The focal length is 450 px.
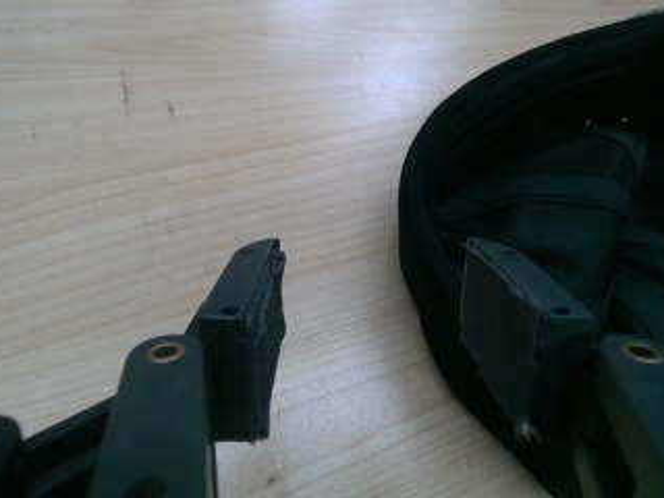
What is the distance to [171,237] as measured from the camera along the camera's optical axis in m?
0.186

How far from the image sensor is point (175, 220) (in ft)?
0.628

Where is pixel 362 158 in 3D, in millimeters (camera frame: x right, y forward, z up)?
(15, 228, 46)

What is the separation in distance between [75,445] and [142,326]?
0.105 m

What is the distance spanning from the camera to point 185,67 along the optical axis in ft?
0.831

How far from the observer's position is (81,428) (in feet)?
0.205

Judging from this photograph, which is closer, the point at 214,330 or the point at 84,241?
the point at 214,330

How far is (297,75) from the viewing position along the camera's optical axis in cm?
26.2

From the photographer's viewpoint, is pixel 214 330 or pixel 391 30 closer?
pixel 214 330

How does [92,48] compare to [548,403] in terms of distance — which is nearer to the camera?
[548,403]

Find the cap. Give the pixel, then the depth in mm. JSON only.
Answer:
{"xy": [602, 196], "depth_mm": 178}

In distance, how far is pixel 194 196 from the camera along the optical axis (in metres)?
0.200

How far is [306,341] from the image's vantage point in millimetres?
167

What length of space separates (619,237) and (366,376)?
11.5cm

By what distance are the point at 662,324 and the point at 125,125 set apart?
0.251 metres

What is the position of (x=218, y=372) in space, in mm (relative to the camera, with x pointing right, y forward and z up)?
(-18, 73, -20)

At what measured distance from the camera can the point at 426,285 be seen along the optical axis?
6.07 inches
